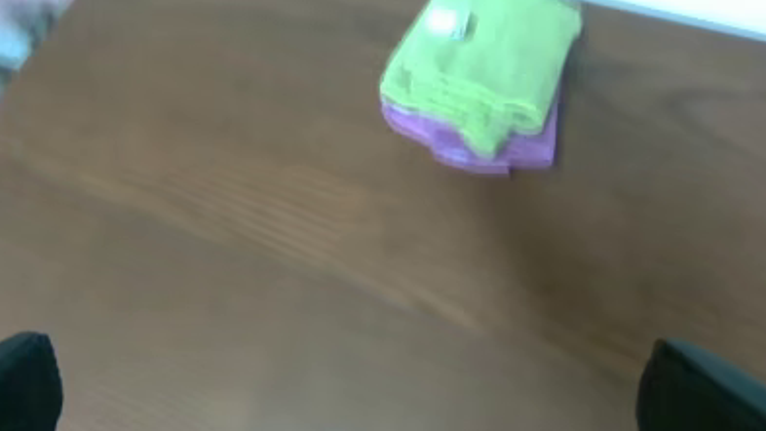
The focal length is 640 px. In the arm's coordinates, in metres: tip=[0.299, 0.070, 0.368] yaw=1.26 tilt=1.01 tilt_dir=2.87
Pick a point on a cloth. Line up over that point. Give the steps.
Cloth: at (476, 80)
Spot straight below the gripper: below the image
Offset right in the image ≈ 0.081 m
Offset up in the image ≈ 0.272 m
Image right, in the arm's axes = (cos(yaw), sin(yaw)) = (cos(1.26), sin(1.26)) = (0.306, 0.952)
Image up, in the arm's axes = (-sin(yaw), cos(yaw)) = (-0.952, 0.306)
Move = offset right × image right + offset up × image up = 0.081 × (0.306, 0.952) + 0.272 × (-0.952, 0.306) = (-0.234, 0.160) m
Target = tip + move = (0.299, 0.070) + (-0.234, 0.160) = (0.065, 0.230) m
Length of the move = √((-0.234)² + 0.160²) = 0.283 m
Already lined up (within 0.02 m)? 0.283 ≥ 0.02, so no
